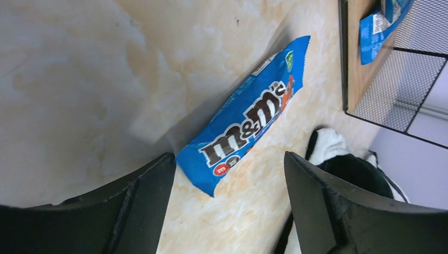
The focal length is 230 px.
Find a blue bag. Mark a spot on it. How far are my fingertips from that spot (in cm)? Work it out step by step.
Where the fingertips would meet: at (227, 156), depth ≈ 14.9 cm
Blue bag: at (244, 117), depth ≈ 16.0 cm
Forward = object depth − fingertip depth = 16.0 − 14.9 = 1.1 cm
Right of the fingertips ≈ 1.2 cm
Down from the fingertips ≈ -2.6 cm
Distance = √(forward² + right² + down²) = √(1.1² + 1.2² + (-2.6)²) = 3.1 cm
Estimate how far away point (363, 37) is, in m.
0.263
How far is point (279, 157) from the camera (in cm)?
28.0
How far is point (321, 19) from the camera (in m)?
0.220
